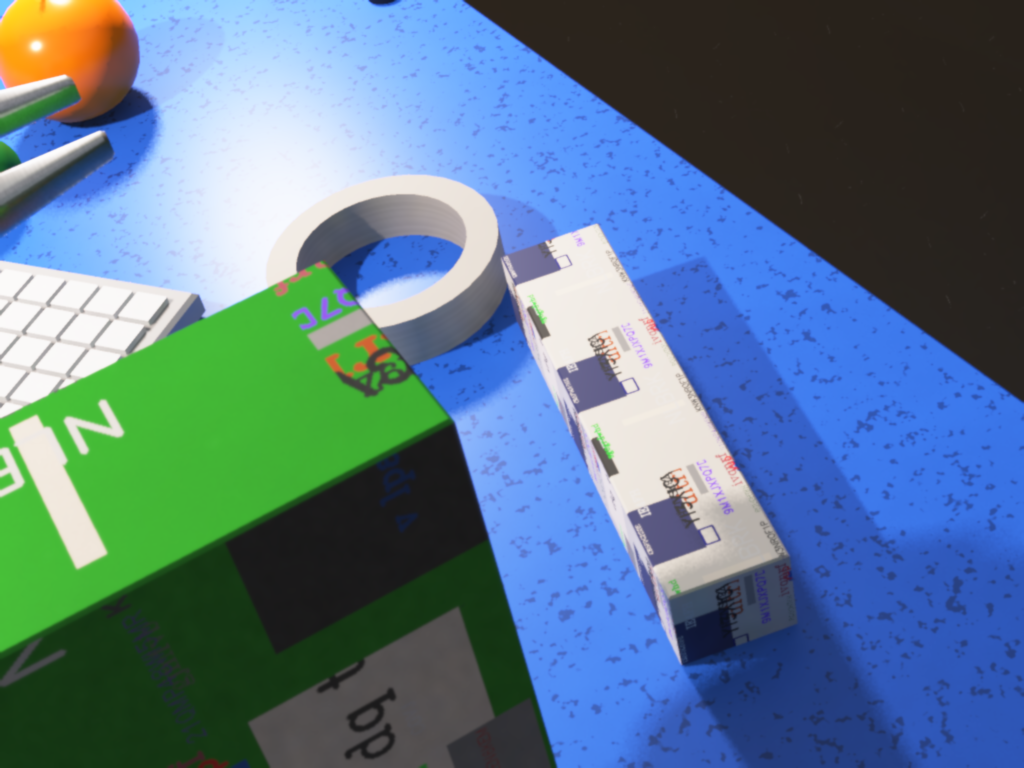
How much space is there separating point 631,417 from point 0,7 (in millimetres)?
575

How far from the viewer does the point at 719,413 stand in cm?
67.6

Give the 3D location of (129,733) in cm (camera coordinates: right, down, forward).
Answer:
(-7.2, 6.5, 32.4)

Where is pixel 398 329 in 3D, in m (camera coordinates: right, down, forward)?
(-0.047, -0.022, 0.715)

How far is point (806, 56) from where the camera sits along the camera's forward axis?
2067 mm

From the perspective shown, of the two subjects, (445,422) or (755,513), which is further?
(755,513)

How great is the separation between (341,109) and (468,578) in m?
0.567

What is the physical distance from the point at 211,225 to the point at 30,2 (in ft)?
0.535

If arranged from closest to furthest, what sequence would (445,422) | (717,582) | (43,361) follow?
(445,422)
(717,582)
(43,361)

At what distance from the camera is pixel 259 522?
1.019 feet

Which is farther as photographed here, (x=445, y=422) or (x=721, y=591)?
(x=721, y=591)

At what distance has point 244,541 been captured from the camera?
1.021 feet

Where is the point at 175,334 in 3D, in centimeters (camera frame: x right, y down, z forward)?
(-6.8, -1.0, 35.3)

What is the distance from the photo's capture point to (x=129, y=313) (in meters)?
0.763

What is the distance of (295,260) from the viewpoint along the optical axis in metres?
0.756

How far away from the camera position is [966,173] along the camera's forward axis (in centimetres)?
185.7

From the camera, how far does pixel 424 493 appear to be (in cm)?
32.7

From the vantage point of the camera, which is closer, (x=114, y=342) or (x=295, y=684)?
(x=295, y=684)

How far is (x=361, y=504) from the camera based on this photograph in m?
0.320

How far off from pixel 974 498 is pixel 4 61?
0.536 m

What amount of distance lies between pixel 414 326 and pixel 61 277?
187 millimetres

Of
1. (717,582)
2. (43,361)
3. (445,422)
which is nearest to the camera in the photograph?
(445,422)

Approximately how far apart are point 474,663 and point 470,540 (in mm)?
35
